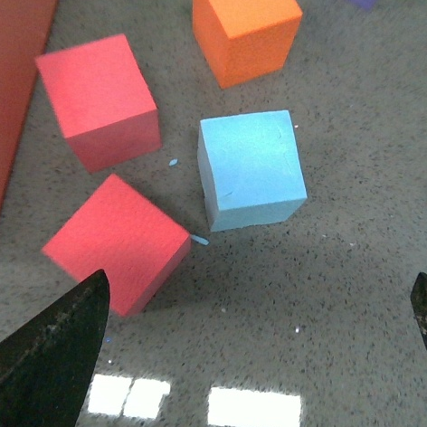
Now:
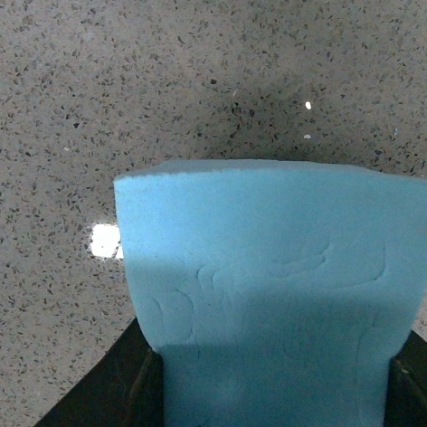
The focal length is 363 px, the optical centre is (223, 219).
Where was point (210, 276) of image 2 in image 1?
moved
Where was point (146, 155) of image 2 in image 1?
[402, 199]
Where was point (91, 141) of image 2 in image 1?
[371, 191]
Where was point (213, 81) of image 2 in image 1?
out of view
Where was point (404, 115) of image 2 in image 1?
out of view
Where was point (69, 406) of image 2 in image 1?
on the gripper
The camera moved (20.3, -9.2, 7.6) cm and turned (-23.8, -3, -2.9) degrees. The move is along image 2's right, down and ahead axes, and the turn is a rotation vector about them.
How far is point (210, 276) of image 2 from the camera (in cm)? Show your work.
Match in image 1: it moved, so can't triangulate
Estimated depth ≈ 6.7 cm
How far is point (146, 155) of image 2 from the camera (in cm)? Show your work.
Match in image 1: (402, 199)
Lens distortion: small
Without the rotation = (402, 199) rotated by (23.8, 3, 2.9) degrees = (454, 43)
Disparity in x = 454 − 146 = 308 px
Pixels from centre = 454 − 223 = 231 px
Depth = (focal length × move right − pixels from centre × move ahead) / disparity = (363 × 20.3 − 231 × 7.6) / 308 = (7368.9 − 1755.6) / 308 = 5613.3 / 308 = 18.2 cm
